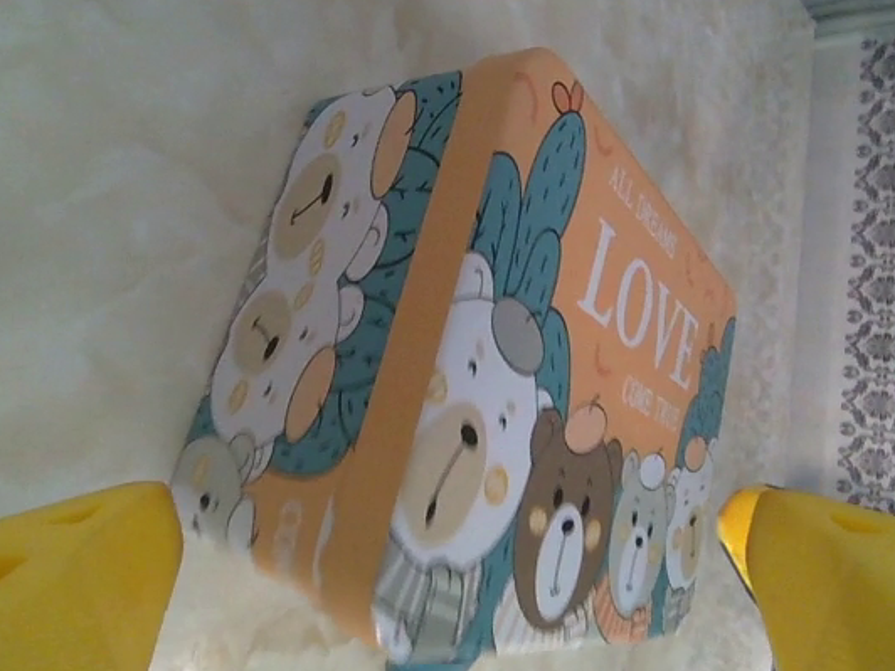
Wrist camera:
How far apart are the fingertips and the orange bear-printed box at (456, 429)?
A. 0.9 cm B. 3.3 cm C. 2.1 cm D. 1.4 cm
B.
